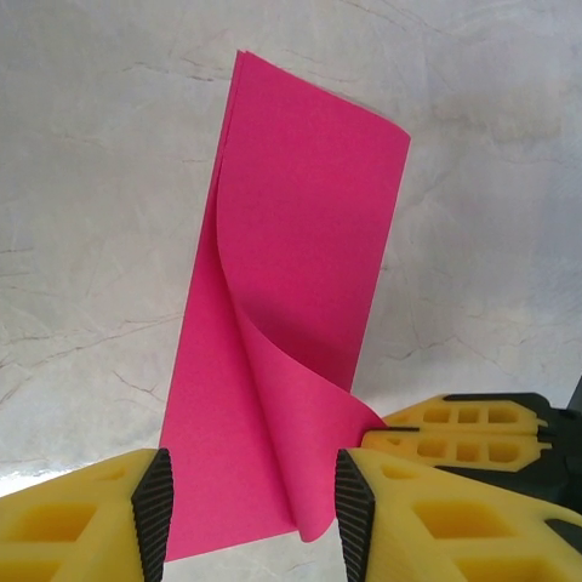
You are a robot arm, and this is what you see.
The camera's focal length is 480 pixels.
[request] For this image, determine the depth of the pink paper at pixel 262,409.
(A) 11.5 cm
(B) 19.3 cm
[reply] B
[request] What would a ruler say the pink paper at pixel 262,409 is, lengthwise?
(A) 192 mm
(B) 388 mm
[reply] A
